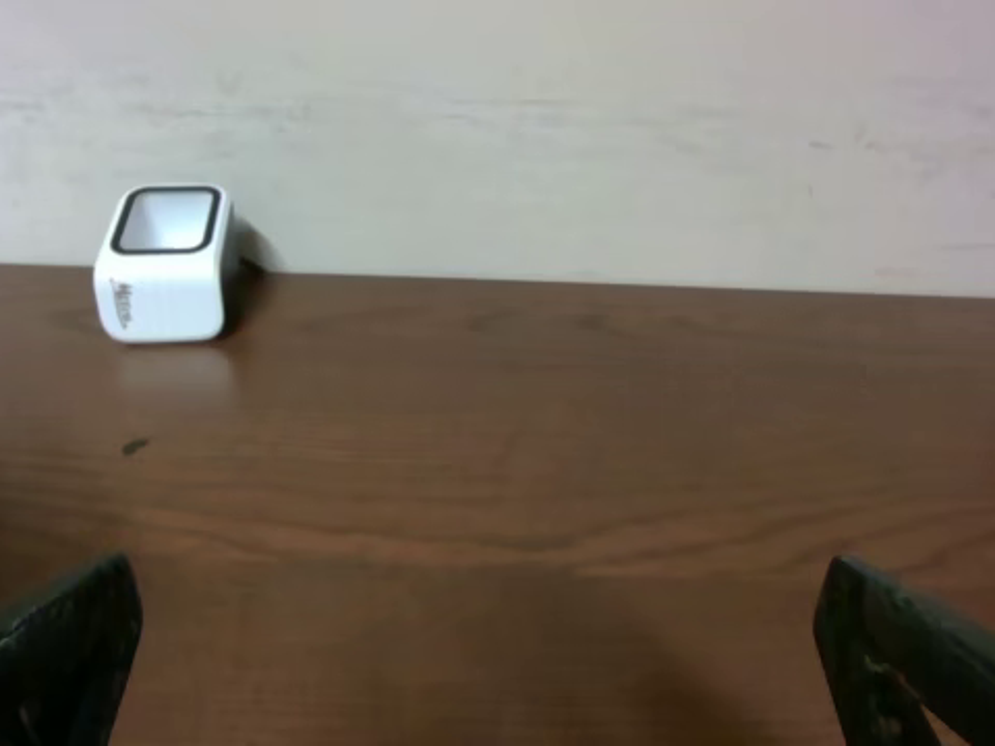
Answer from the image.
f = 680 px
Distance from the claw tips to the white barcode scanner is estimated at 44.6 cm.
